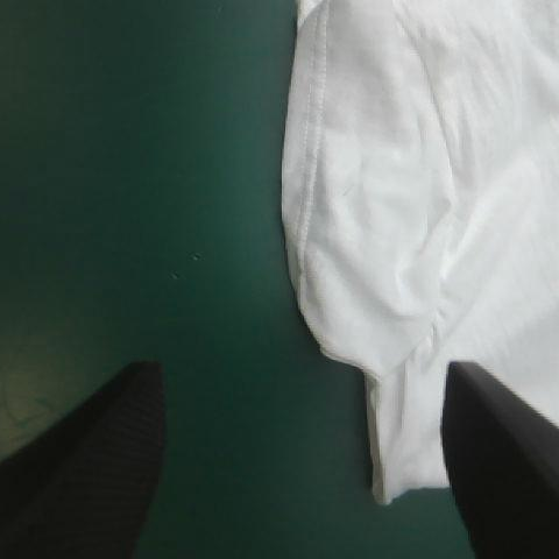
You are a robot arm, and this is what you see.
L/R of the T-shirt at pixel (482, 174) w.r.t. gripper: Right.
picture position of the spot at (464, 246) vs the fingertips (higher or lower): Higher.
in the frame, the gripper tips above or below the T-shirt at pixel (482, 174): Below.
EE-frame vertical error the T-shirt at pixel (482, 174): Up 0.4cm.
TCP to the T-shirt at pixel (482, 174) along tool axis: 18.9cm.
